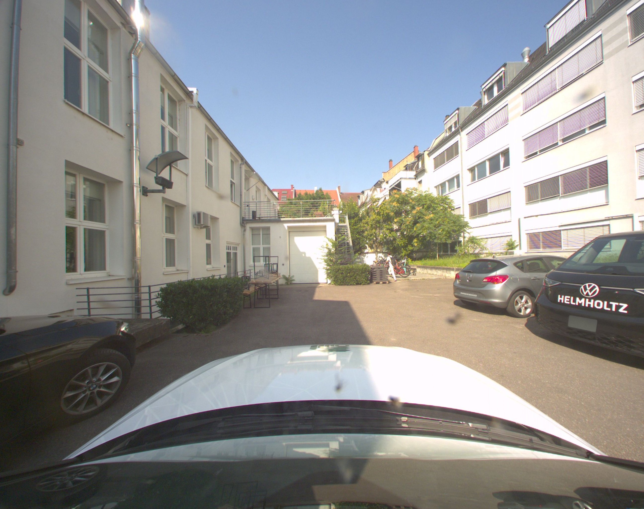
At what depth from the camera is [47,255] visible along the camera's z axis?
4449 millimetres

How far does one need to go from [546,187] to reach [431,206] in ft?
30.5

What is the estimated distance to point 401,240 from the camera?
879 inches

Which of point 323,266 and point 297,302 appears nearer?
point 297,302

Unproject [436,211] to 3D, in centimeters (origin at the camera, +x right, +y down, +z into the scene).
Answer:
(913, -346, 2007)

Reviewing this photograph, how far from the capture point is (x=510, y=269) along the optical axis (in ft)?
19.3

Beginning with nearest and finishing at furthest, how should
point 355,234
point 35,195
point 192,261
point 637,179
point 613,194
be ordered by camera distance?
point 35,195
point 192,261
point 637,179
point 613,194
point 355,234

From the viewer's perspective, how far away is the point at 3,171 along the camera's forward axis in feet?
12.7

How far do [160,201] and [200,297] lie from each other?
4.43 metres

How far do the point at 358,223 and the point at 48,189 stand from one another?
76.6 feet

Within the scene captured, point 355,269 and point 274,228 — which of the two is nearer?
point 355,269

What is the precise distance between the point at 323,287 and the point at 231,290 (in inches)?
268

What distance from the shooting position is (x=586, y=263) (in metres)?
4.11

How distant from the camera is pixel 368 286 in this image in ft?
40.6

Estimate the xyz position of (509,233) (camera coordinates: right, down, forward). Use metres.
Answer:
(12.97, -1.36, 17.03)

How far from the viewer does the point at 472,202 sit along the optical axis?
20737 mm

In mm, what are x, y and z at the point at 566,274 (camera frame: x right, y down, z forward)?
(3926, 351, 3949)

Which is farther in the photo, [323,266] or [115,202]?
[323,266]

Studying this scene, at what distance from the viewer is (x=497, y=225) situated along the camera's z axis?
18075mm

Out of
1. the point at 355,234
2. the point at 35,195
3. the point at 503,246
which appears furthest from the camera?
the point at 355,234

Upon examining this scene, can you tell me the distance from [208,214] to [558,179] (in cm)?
1901

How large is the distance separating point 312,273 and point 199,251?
7362 mm

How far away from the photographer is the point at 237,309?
236 inches
